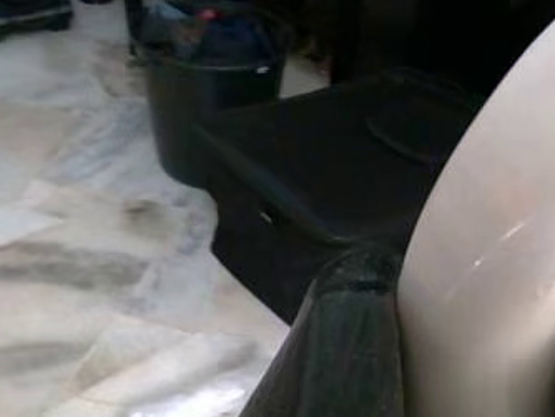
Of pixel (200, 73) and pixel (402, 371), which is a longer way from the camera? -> Pixel (200, 73)
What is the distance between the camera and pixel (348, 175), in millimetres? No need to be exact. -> 923 mm
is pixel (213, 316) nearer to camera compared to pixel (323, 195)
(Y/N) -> N
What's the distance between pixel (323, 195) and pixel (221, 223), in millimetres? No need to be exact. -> 233 mm
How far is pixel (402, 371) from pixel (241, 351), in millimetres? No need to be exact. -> 932 mm
